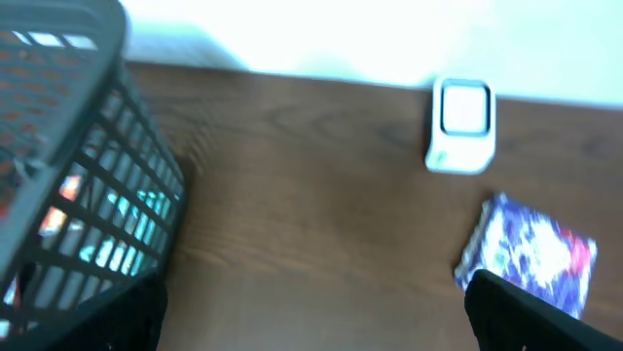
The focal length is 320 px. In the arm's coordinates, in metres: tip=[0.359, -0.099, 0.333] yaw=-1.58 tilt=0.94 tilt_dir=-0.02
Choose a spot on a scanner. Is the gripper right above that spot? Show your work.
Scanner: pixel (459, 125)
Spot straight below the gripper: (309, 329)
Error right in the image ≈ 0.210 m
Error up in the image ≈ 0.259 m
Image right, in the arm's axes = (cos(yaw), sin(yaw)) = (cos(-1.58), sin(-1.58)) = (-0.009, -1.000)
Image up, in the arm's axes = (-sin(yaw), cos(yaw)) = (1.000, -0.009)
Move = error right * image right + error up * image up = 0.210 * (-0.009, -1.000) + 0.259 * (1.000, -0.009) = (0.257, -0.212) m
Target = tip + move = (0.359, -0.099) + (0.257, -0.212) = (0.616, -0.311) m
Distance to move = sqrt(0.257^2 + (-0.212)^2) = 0.333 m
Lined up (within 0.02 m)? 0.333 >= 0.02, so no
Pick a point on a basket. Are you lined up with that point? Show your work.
Basket: pixel (108, 185)
Spot straight below the gripper: (309, 329)
Error right in the image ≈ -0.177 m
Error up in the image ≈ 0.104 m
Image right, in the arm's axes = (cos(yaw), sin(yaw)) = (cos(-1.58), sin(-1.58)) = (-0.009, -1.000)
Image up, in the arm's axes = (-sin(yaw), cos(yaw)) = (1.000, -0.009)
Move = error right * image right + error up * image up = -0.177 * (-0.009, -1.000) + 0.104 * (1.000, -0.009) = (0.106, 0.176) m
Target = tip + move = (0.359, -0.099) + (0.106, 0.176) = (0.465, 0.077) m
Distance to move = sqrt(0.106^2 + 0.176^2) = 0.205 m
Lined up (within 0.02 m)? 0.205 >= 0.02, so no
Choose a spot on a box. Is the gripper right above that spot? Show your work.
Box: pixel (531, 255)
Spot straight below the gripper: (309, 329)
Error right in the image ≈ 0.261 m
Error up in the image ≈ 0.077 m
Image right, in the arm's axes = (cos(yaw), sin(yaw)) = (cos(-1.58), sin(-1.58)) = (-0.009, -1.000)
Image up, in the arm's axes = (-sin(yaw), cos(yaw)) = (1.000, -0.009)
Move = error right * image right + error up * image up = 0.261 * (-0.009, -1.000) + 0.077 * (1.000, -0.009) = (0.075, -0.262) m
Target = tip + move = (0.359, -0.099) + (0.075, -0.262) = (0.434, -0.361) m
Distance to move = sqrt(0.075^2 + (-0.262)^2) = 0.273 m
Lined up (within 0.02 m)? 0.273 >= 0.02, so no
